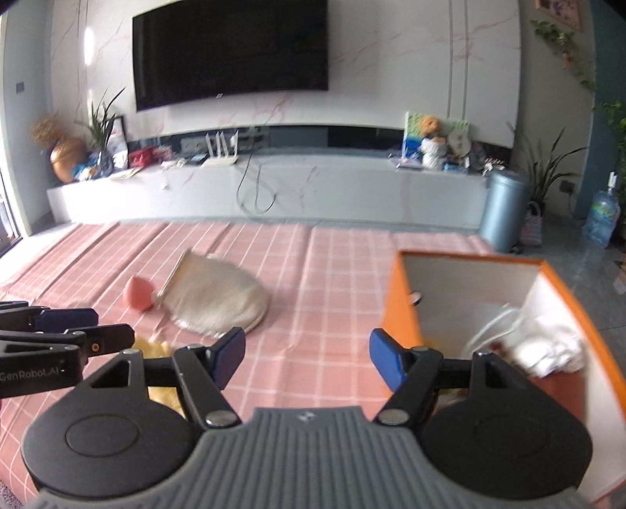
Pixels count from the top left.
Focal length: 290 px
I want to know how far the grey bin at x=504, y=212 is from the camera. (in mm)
1202
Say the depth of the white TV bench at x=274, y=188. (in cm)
150.7
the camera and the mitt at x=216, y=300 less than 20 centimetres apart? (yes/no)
No.
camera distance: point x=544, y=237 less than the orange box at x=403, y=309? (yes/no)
No.
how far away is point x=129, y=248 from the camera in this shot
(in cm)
55.3
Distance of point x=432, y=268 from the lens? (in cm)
31.0
